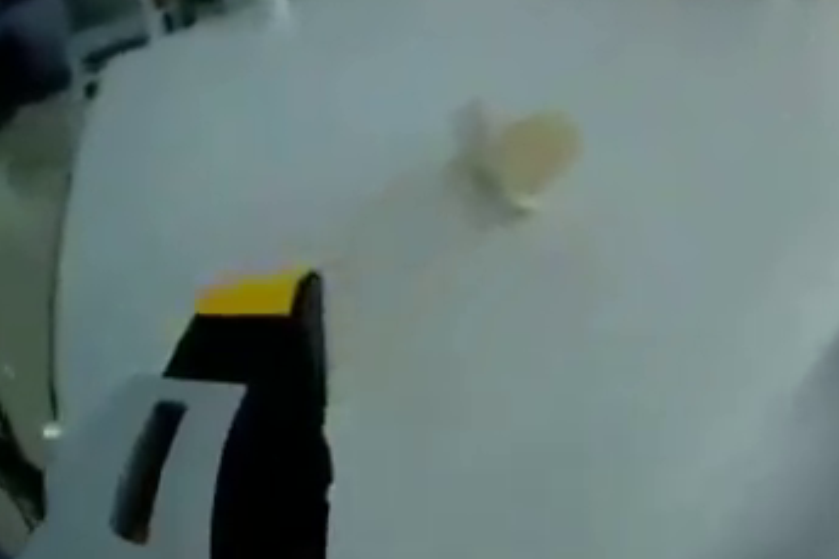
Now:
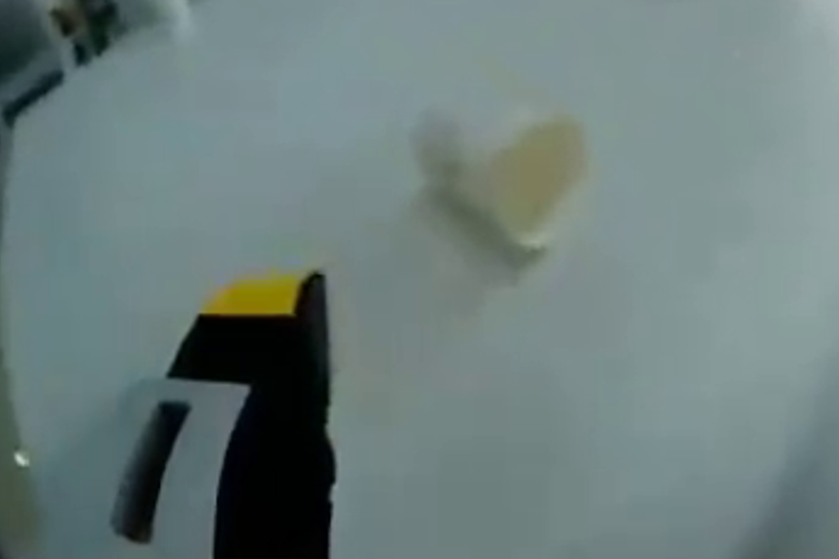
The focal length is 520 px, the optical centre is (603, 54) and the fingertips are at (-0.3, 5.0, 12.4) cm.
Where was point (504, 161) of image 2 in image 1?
[513, 140]
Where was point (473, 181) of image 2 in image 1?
[490, 151]
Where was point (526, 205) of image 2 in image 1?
[526, 177]
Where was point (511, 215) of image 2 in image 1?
[514, 182]
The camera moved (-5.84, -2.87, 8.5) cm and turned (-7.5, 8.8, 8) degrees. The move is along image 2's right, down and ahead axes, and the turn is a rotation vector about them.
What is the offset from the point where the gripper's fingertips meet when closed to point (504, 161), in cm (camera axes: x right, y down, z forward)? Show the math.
In image 1: (513, 140)
Lens distortion: small
With the camera's turn undone = (513, 140) rotated by (7.5, -8.8, -8) degrees = (439, 91)
Parallax in y = 91 - 161 = -70 px
Pixels from centre = 91 - 54 = 37 px
Depth = (focal length * move down - pixels from centre * move ahead) / parallax = (520 * (-2.87) - 37 * 8.5) / (-70) = (-1492.4 - 314.5) / (-70) = -1806.9 / (-70) = 25.8 cm
Right of the camera: about -5.0 cm
Down from the camera: about 5.5 cm
Offset = (right, down, depth) - fingertips = (-5.0, 5.5, 25.8) - (-0.3, 5.0, 12.4) = (-4.7, 0.5, 13.4) cm
Between the fingers? no
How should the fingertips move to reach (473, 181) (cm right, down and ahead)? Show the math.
In image 1: (490, 151)
Lens distortion: small
With the camera's turn undone = (490, 151) rotated by (7.5, -8.8, -8) degrees = (416, 105)
Parallax in y = 105 - 181 = -76 px
Pixels from centre = 105 - 54 = 51 px
Depth = (focal length * move down - pixels from centre * move ahead) / parallax = (520 * (-2.87) - 51 * 8.5) / (-76) = (-1492.4 - 433.5) / (-76) = -1925.9 / (-76) = 25.3 cm
Right of the camera: about -6.6 cm
Down from the camera: about 6.4 cm
Offset = (right, down, depth) - fingertips = (-6.6, 6.4, 25.3) - (-0.3, 5.0, 12.4) = (-6.3, 1.4, 12.9) cm
Between the fingers? no
